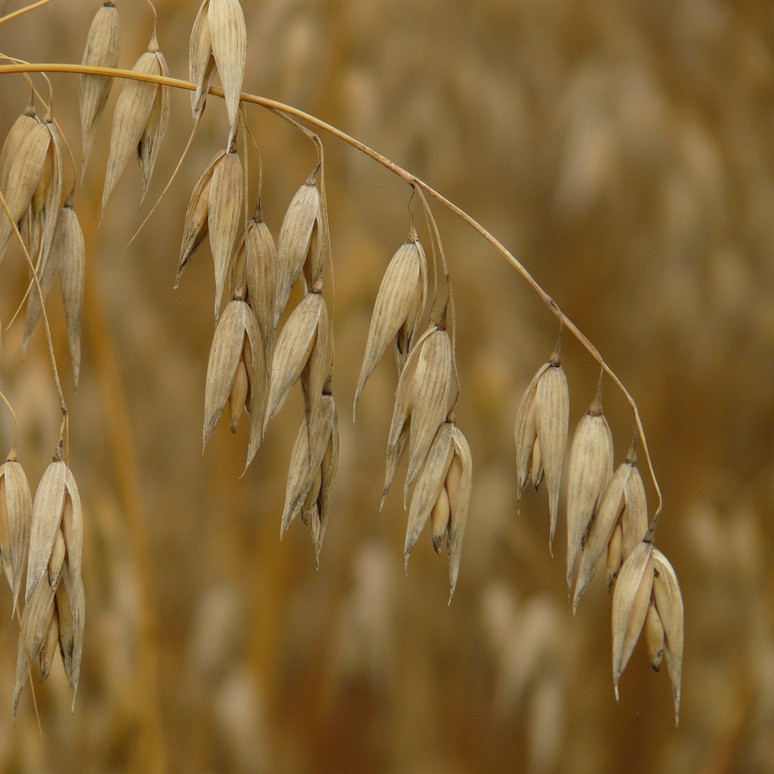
What's the distance to the drooping seed cluster @ (x=603, y=522) from the camera position? approx. 7.3 inches
How wide is the cluster of hanging grain @ (x=422, y=405) from the gripper's point of view? approx. 0.5 inches
distance camera the dried husk @ (x=395, y=309) approx. 7.0 inches
From the camera, how far is the cluster of hanging grain @ (x=422, y=405)? approx. 7.0 inches
How far off is the oat spikelet @ (x=543, y=435) from whoever took this picture? approx. 7.3 inches
